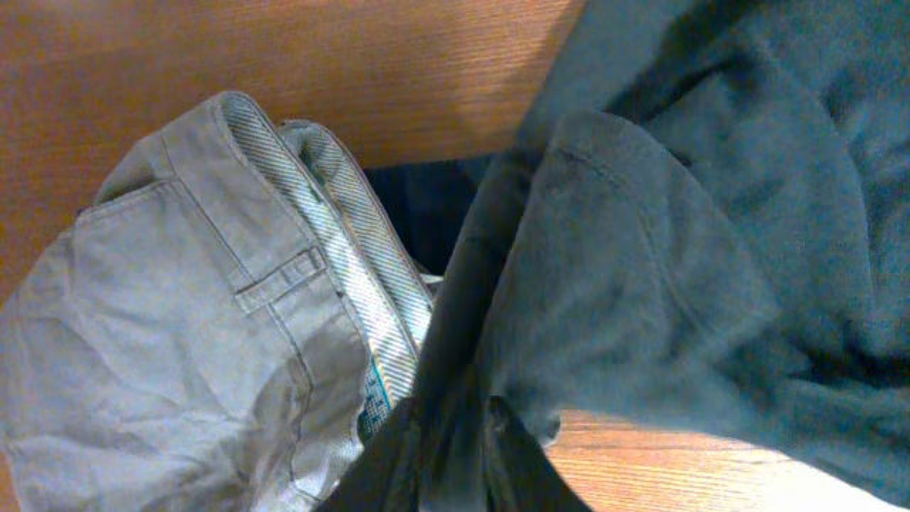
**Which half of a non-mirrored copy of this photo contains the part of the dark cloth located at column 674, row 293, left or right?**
Right.

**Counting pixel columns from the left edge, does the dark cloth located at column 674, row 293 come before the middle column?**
No.

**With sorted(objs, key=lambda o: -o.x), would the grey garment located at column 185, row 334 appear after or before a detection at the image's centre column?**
After.

